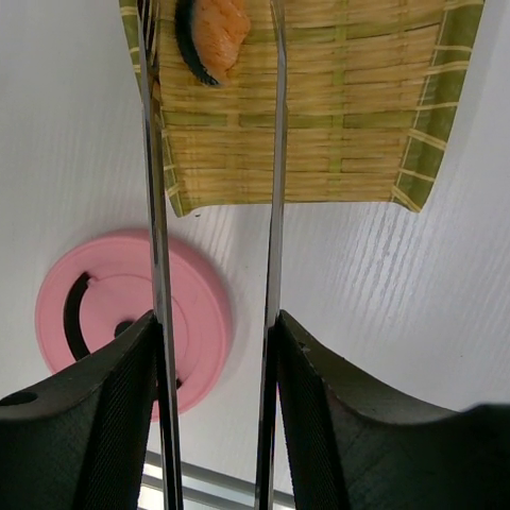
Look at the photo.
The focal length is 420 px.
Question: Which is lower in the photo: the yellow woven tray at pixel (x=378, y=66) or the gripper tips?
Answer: The gripper tips

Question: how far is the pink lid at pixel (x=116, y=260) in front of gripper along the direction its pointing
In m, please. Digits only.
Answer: 0.076

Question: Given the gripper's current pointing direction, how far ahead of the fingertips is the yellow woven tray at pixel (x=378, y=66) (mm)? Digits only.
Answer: 118

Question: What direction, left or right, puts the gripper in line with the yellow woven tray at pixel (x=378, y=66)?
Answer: right

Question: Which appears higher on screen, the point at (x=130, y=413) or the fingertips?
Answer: The fingertips

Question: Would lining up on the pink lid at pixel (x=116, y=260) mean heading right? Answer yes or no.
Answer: No

